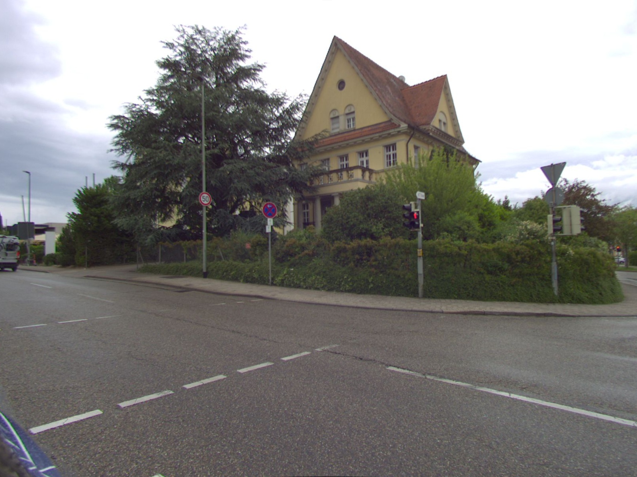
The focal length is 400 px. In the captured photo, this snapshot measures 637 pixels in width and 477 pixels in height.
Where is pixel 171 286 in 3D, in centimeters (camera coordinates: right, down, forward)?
(-565, 181, 1549)

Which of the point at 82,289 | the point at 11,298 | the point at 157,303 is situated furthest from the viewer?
the point at 82,289

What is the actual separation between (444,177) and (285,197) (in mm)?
10511

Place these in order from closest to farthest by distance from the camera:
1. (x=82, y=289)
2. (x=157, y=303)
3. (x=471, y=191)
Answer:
(x=157, y=303) < (x=82, y=289) < (x=471, y=191)

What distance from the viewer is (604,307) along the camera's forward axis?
461 inches

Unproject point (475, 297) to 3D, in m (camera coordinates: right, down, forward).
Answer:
(4.74, 1.74, 11.87)

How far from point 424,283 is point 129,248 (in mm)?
26334

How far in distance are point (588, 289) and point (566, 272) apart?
992mm

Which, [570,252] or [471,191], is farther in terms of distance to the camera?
[471,191]

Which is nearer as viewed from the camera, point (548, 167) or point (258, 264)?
point (548, 167)

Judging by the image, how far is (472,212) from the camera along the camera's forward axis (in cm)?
1669

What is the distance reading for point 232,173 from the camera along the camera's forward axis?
66.7 ft

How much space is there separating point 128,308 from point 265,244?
6.12m

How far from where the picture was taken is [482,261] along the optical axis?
12222mm

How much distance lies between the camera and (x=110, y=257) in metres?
30.2

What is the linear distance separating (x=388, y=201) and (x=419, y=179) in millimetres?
2653

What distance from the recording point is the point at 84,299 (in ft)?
39.0

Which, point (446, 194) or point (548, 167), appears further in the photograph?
point (446, 194)

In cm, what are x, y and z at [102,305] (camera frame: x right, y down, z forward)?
(-560, 170, 1046)

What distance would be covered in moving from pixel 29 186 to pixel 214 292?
36.0 meters

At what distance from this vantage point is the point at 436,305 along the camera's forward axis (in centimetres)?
1089

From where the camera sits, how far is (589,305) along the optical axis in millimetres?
11973

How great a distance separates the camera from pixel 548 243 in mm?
12645
